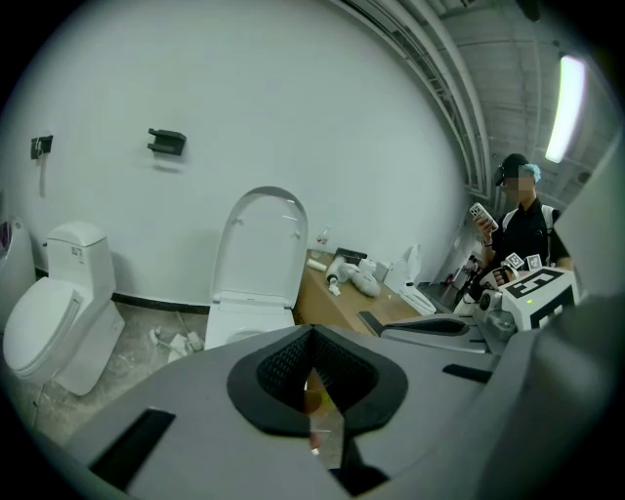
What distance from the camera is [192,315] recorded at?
83.2cm

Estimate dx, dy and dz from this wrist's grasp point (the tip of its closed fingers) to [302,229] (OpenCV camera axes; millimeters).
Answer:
(-48, -153, 542)

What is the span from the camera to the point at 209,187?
624 mm

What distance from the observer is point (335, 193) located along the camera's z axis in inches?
36.70

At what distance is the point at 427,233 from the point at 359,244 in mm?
1308

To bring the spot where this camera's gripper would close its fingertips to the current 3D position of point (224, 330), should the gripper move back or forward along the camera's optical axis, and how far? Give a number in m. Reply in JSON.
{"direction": "forward", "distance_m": 0.350}

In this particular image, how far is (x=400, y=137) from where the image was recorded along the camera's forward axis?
929mm

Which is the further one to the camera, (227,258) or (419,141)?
(419,141)

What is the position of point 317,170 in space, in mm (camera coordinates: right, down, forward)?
(41, -488, 819)

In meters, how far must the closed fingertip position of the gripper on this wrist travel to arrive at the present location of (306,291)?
0.60

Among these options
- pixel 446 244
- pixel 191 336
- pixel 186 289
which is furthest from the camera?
pixel 446 244

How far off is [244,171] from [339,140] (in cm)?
60.0

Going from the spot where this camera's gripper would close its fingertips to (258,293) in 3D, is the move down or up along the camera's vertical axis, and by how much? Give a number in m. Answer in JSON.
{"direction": "down", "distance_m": 0.146}

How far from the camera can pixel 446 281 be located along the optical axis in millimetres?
3564

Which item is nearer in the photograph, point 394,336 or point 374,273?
point 394,336

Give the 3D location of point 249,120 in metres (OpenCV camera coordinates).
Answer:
(-0.306, -0.652, 0.557)

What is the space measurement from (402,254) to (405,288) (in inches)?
16.21

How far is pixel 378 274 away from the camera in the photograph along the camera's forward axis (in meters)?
1.16

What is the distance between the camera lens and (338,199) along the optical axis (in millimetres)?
962

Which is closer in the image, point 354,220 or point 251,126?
point 251,126

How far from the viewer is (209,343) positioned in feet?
1.27

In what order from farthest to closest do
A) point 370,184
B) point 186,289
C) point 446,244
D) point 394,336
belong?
point 446,244
point 370,184
point 186,289
point 394,336

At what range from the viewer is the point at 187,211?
0.62 meters

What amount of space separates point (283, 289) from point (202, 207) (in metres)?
0.60

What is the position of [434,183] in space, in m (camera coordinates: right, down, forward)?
(1.465, -0.814, 1.358)

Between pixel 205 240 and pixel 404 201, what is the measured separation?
1.65 meters

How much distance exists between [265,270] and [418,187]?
1.64 metres
